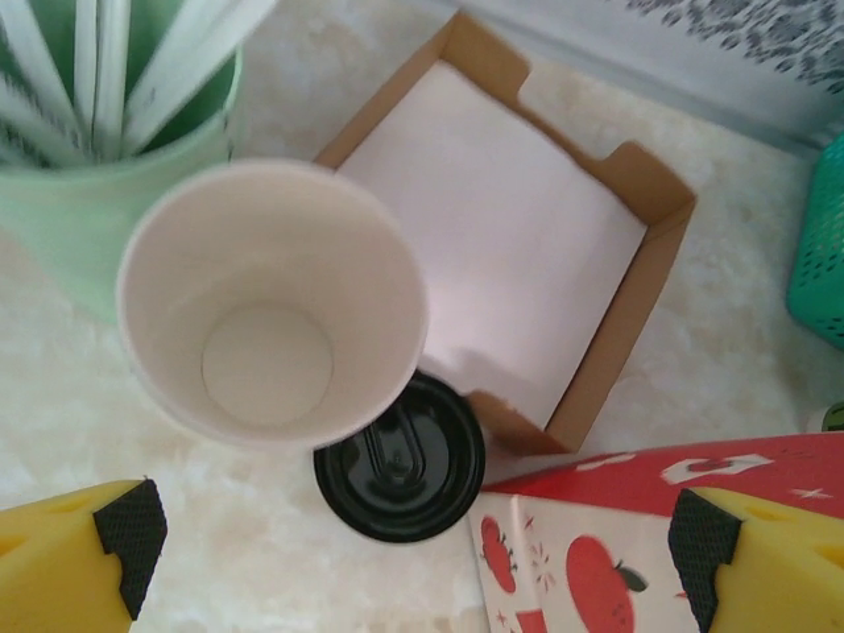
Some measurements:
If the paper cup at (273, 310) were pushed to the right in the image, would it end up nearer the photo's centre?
Yes.
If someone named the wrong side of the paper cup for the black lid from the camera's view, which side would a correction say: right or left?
Right.
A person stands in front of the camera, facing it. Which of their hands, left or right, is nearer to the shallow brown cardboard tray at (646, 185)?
Left.
